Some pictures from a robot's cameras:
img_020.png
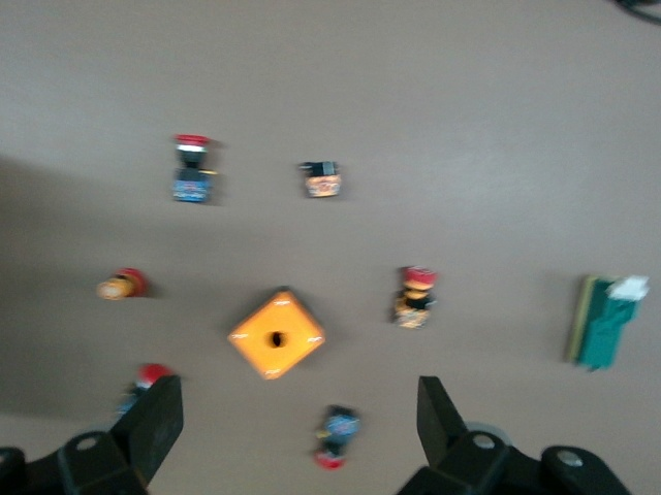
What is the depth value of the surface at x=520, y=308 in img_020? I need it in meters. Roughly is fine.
I'd estimate 0.54 meters.
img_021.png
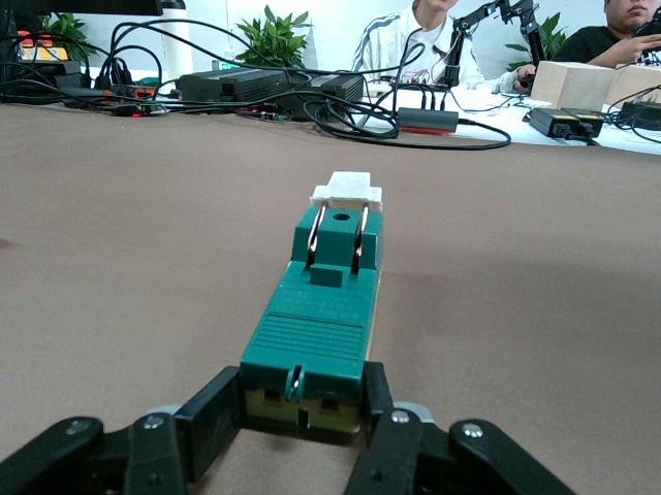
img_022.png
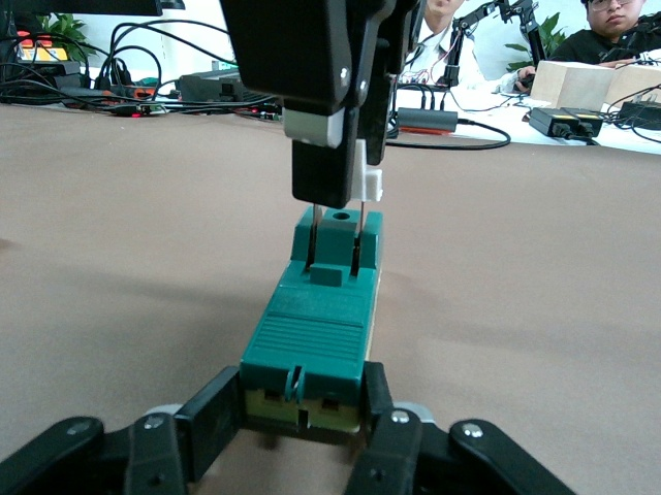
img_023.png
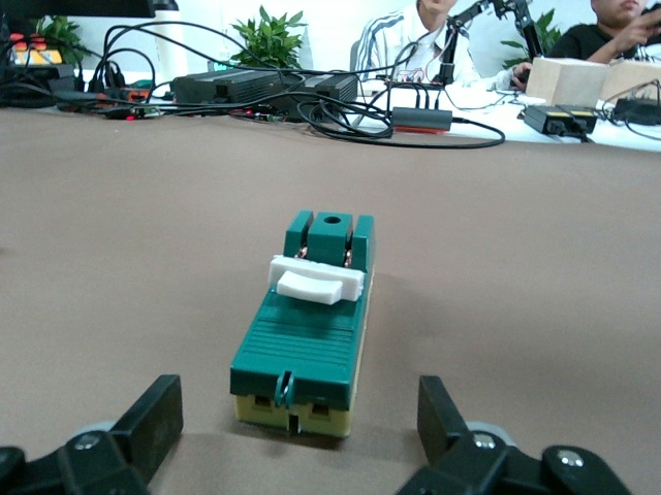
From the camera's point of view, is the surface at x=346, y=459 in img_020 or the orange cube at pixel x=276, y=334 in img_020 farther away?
The more distant is the surface at x=346, y=459 in img_020.
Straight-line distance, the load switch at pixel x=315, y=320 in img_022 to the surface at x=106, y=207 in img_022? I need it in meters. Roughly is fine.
Best guess: 0.25 meters.
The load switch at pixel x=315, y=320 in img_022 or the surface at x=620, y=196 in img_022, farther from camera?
The surface at x=620, y=196 in img_022.
